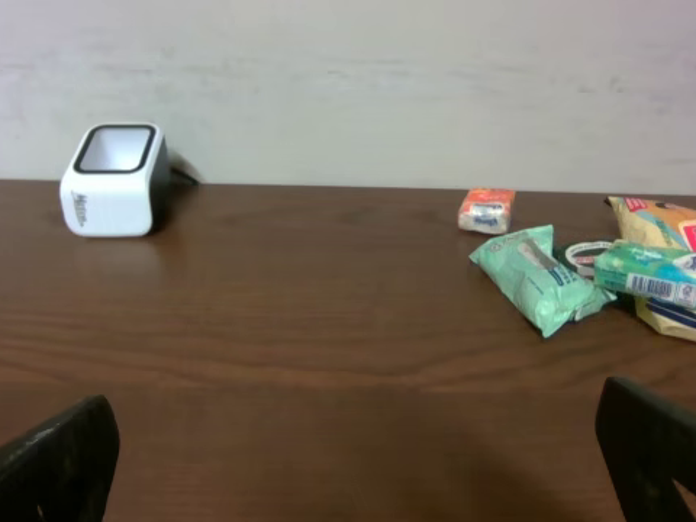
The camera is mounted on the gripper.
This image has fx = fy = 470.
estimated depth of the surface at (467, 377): 33.1 cm
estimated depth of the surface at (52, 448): 7.2 cm
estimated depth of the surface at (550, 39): 52.4 cm
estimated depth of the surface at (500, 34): 52.1 cm
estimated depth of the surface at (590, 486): 26.2 cm
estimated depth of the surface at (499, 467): 27.1 cm
